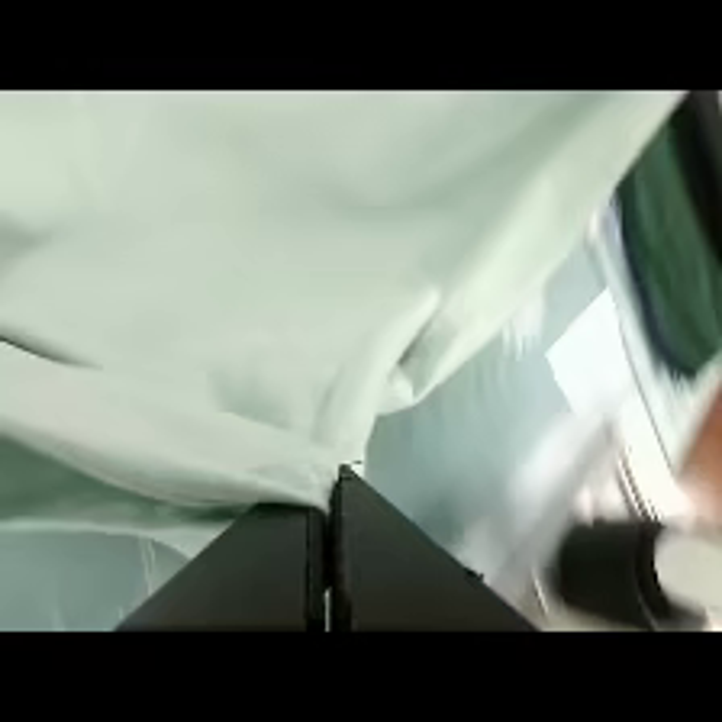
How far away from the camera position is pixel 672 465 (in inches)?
34.74

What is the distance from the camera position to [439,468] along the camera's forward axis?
0.613 meters

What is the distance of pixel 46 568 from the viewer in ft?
1.252

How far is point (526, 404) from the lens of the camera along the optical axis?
0.704 metres

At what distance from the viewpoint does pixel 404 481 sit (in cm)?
58.2

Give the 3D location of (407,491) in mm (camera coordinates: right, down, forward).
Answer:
(54, 89, 583)

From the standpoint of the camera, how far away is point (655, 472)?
85.4cm

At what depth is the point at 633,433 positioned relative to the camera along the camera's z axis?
83.0cm

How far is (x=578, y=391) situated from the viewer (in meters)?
0.766

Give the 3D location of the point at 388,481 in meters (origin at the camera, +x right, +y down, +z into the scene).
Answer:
(0.039, 0.080, 0.570)

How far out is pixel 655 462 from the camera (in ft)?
2.811

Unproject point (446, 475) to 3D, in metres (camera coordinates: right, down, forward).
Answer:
(0.088, 0.081, 0.616)
